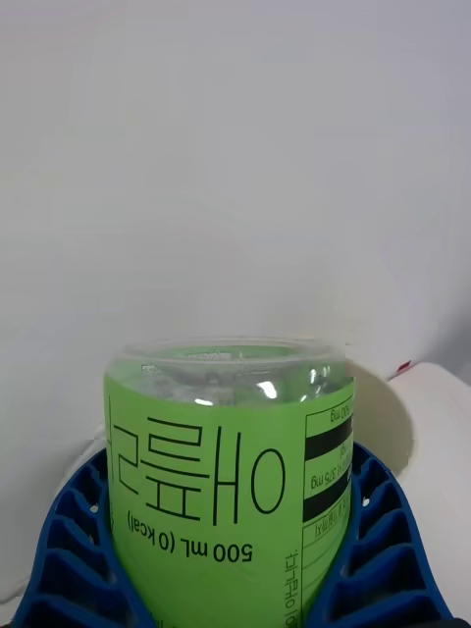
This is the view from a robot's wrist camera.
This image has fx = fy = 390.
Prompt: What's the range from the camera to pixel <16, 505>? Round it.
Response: about 39 centimeters

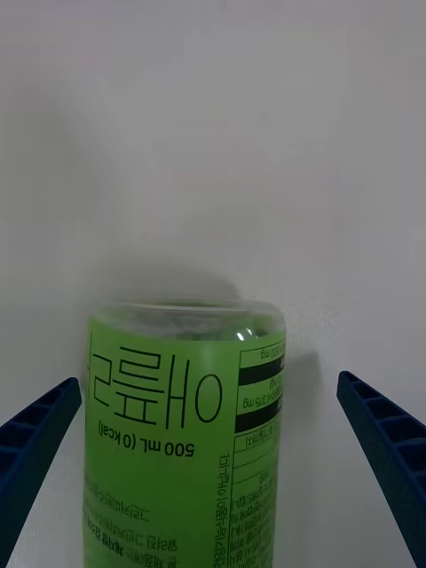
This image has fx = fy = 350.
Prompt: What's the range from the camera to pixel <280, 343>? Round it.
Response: about 10 centimeters

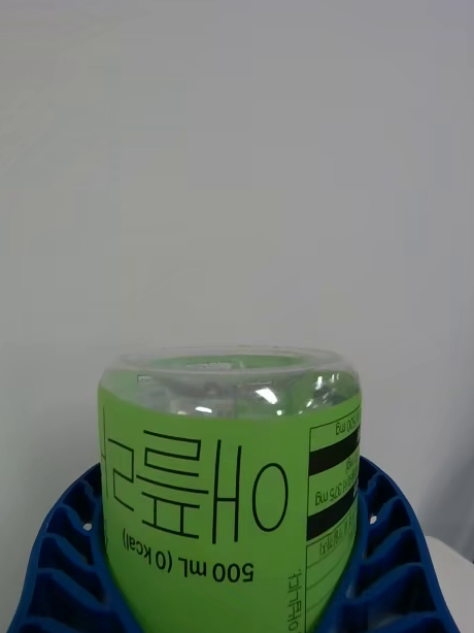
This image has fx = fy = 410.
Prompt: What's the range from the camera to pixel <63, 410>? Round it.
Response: about 21 centimeters

